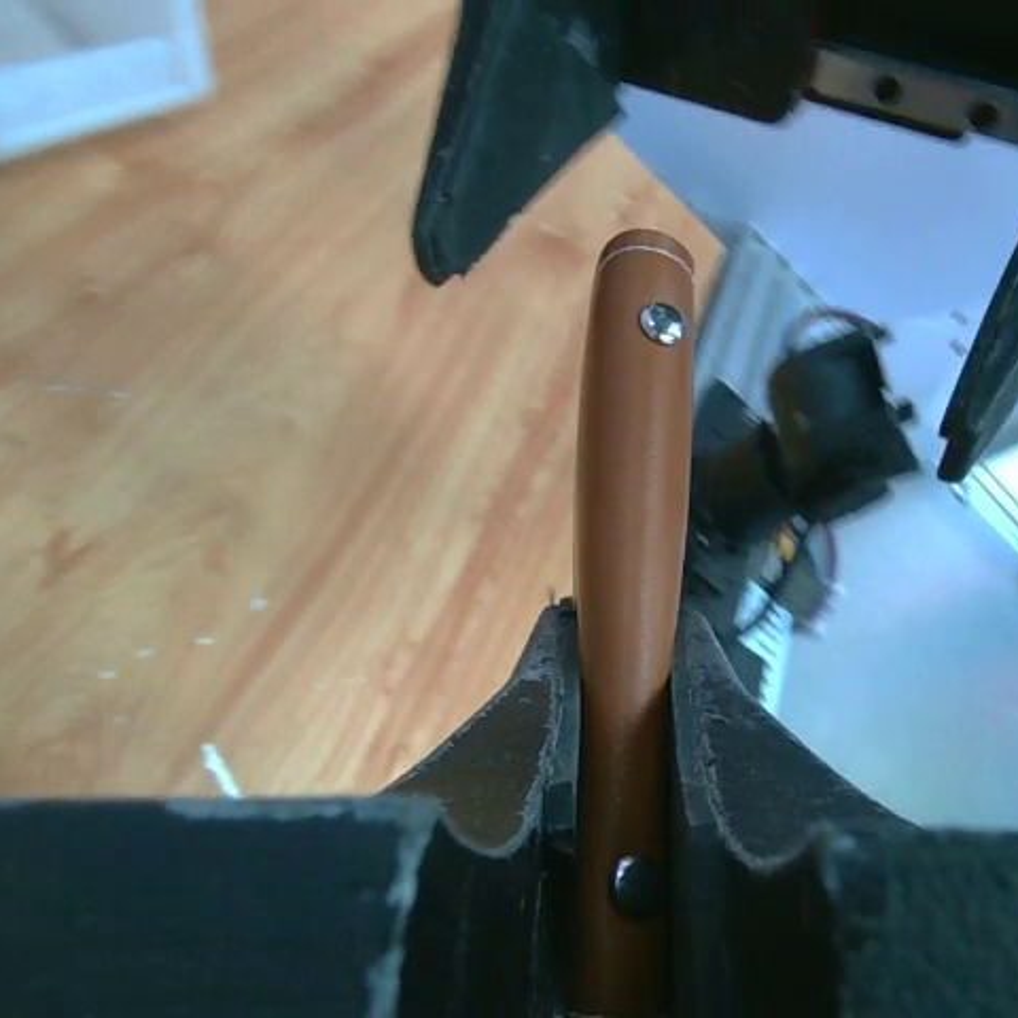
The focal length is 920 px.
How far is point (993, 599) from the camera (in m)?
0.800
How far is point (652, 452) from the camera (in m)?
0.120
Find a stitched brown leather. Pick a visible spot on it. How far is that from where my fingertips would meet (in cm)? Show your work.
Where the fingertips would meet: pixel (631, 625), depth: about 14.9 cm
Stitched brown leather: pixel (633, 482), depth: about 11.7 cm
Forward = object depth - fingertip depth = 11.7 - 14.9 = -3.2 cm
Right of the fingertips: about 0.0 cm
Down from the fingertips: about -2.2 cm
Straight-line distance = sqrt(forward^2 + right^2 + down^2) = sqrt((-3.2)^2 + 0.0^2 + (-2.2)^2) = 3.9 cm
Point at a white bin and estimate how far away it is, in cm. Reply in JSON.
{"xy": [45, 68], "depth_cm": 33.9}
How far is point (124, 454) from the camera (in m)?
0.349
